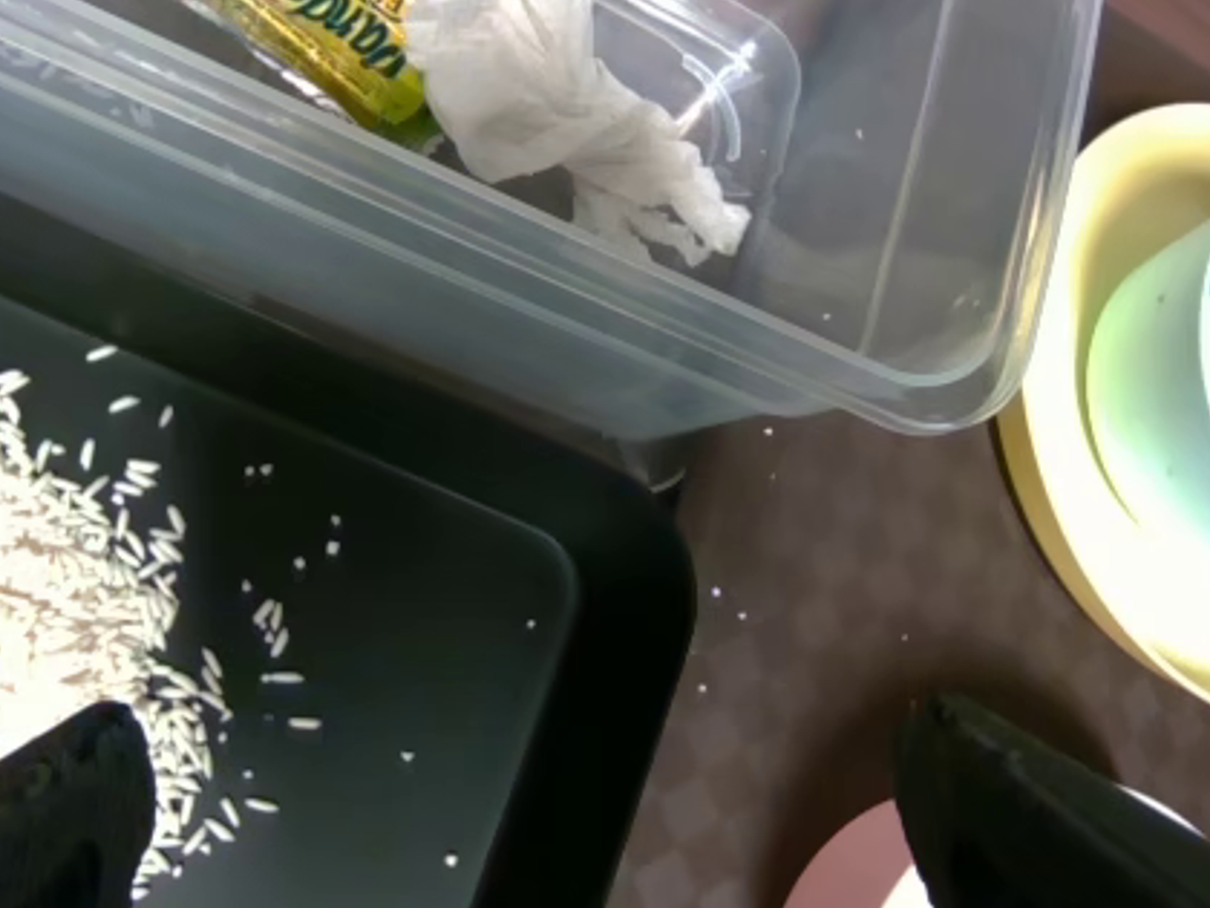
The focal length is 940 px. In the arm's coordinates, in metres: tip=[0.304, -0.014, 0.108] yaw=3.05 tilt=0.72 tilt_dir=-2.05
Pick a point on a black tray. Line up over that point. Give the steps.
Black tray: at (427, 621)
Spot straight below the gripper: (344, 671)
Offset right in the picture ≈ 0.018 m
Offset up in the picture ≈ 0.011 m
Picture right, in the arm's axes = (cos(yaw), sin(yaw)) = (cos(3.05), sin(3.05)) = (-0.996, 0.091)
Picture up, in the arm's axes = (-sin(yaw), cos(yaw)) = (-0.091, -0.996)
Move = offset right × picture right + offset up × picture up = 0.018 × (-0.996, 0.091) + 0.011 × (-0.091, -0.996) = (-0.019, -0.009) m
Goal = tip + move = (0.304, -0.014) + (-0.019, -0.009) = (0.285, -0.023) m
Length of the move = √((-0.019)² + (-0.009)²) = 0.021 m
Lined up before moving (within 0.02 m)? 0.021 ≥ 0.02, so no
